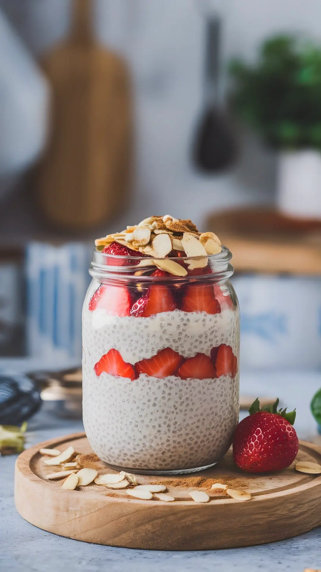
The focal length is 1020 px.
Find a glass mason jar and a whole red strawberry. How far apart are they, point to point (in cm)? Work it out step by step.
Glass mason jar: pixel (160, 363), depth ≈ 54.2 cm
Whole red strawberry: pixel (265, 439), depth ≈ 55.2 cm
Difference across the image ≈ 7.1 cm
Depth difference = 55.2 − 54.2 = 1.0 cm
Total distance = √(difference across the image² + depth difference²) = √(7.1² + 1.0²) = 7.2 cm
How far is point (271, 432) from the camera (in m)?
0.554
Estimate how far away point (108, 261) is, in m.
0.559
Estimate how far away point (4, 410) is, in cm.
66.2
